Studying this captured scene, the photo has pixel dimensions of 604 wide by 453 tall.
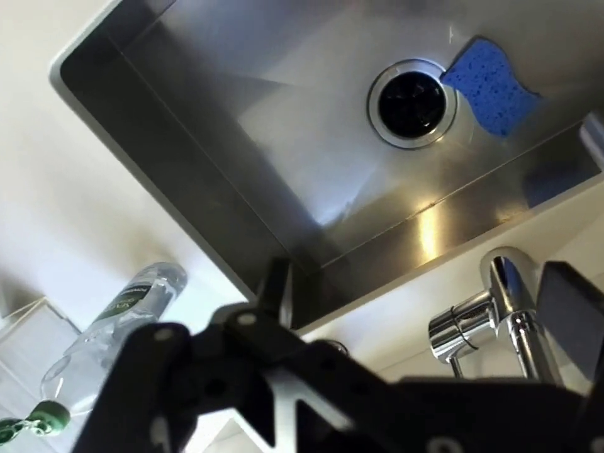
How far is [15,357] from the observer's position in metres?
0.619

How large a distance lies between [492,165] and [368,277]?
0.745 feet

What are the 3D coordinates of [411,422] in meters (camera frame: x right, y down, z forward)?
(0.018, 0.031, 0.073)

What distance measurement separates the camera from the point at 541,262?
1.598 ft

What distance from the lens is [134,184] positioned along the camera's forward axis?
54.3cm

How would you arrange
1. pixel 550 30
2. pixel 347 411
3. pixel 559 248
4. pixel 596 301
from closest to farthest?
pixel 347 411 < pixel 596 301 < pixel 559 248 < pixel 550 30

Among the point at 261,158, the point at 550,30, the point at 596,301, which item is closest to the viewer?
the point at 596,301

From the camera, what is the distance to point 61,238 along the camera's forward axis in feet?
1.974

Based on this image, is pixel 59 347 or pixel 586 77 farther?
pixel 59 347

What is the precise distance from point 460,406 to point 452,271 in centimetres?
44.7

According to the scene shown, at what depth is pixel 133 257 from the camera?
0.592 m

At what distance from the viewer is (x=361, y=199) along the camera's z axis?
0.680 m

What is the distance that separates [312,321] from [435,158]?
27.9 centimetres

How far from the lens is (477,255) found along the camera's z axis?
0.498 metres

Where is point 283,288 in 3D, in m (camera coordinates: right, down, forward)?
(-0.005, 0.018, 0.135)

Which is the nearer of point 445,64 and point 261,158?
point 445,64

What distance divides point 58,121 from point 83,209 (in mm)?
108

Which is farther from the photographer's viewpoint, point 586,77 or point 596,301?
point 586,77

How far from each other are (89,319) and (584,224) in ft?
2.076

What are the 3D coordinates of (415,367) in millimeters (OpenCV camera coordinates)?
(138, 172, 554)

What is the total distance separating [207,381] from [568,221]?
459 millimetres

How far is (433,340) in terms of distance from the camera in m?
0.468

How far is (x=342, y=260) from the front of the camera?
711mm
